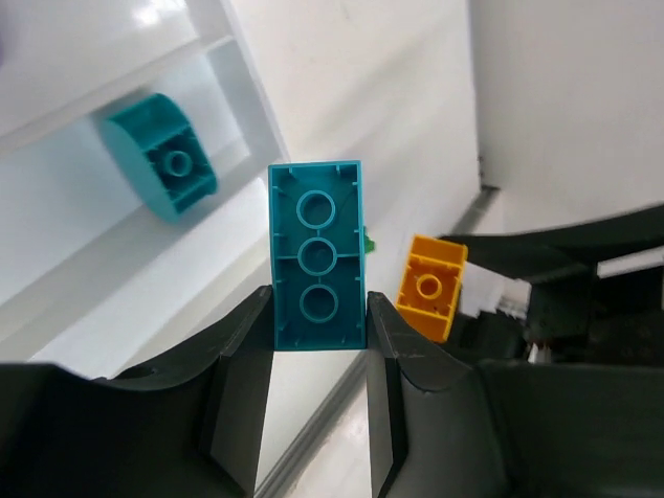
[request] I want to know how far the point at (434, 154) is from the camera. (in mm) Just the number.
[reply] 521
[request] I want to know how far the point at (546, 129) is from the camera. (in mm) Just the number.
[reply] 607
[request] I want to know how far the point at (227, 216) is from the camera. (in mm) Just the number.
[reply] 296
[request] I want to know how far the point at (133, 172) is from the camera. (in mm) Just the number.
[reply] 219
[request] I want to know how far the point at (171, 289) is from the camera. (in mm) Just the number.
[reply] 274
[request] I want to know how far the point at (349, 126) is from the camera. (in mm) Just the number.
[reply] 381
